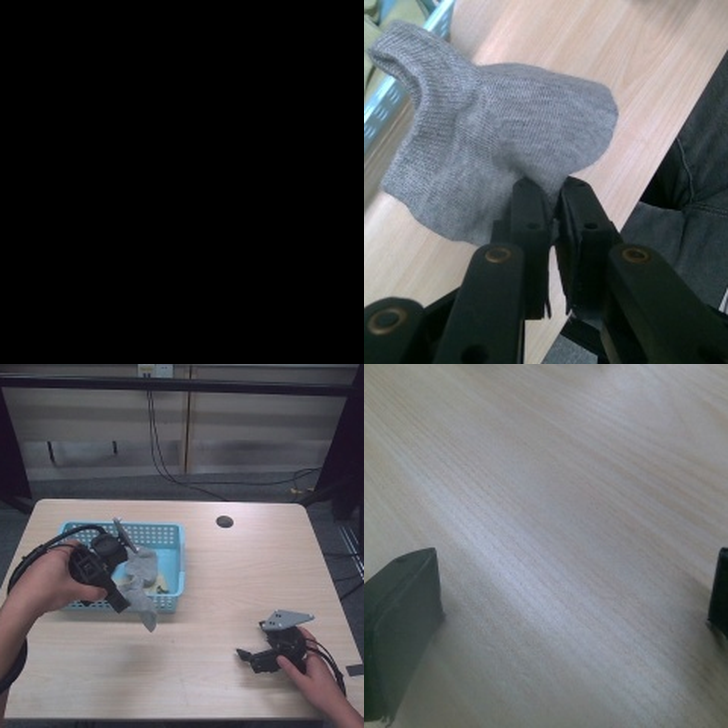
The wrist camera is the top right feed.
the grey sock at (499, 152) distance to camera	4.5 in
camera range to point (689, 247)	17.8 in
est. distance point (689, 247) to the grey sock at (499, 152)	16.0 in
line length point (463, 20) to point (411, 160)	7.7 in
